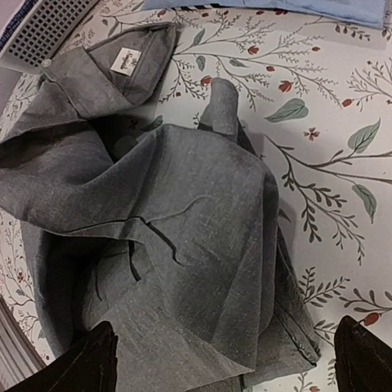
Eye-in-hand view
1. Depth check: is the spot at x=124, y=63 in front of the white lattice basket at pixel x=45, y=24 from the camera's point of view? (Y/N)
Y
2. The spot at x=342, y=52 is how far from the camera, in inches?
~7.3 inches
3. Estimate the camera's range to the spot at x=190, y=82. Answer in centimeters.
~25.5 centimeters
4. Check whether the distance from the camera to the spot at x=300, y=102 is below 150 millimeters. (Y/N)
N
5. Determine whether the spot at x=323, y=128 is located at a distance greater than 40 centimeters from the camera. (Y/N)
N
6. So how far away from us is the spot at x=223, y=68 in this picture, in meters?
~0.239 meters
